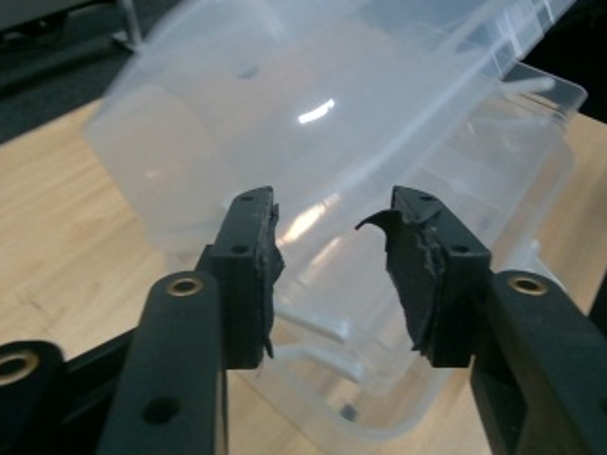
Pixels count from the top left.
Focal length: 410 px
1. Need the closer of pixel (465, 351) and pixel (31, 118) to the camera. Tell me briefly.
Pixel (465, 351), by the look of it.
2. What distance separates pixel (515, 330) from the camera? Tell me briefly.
Around 6cm.
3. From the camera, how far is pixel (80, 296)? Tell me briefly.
36cm from the camera.
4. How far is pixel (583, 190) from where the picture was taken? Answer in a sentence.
The depth is 47cm.
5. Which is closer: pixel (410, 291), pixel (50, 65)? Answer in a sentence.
That would be pixel (410, 291).
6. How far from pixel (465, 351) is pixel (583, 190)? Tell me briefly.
About 49cm, straight-line.
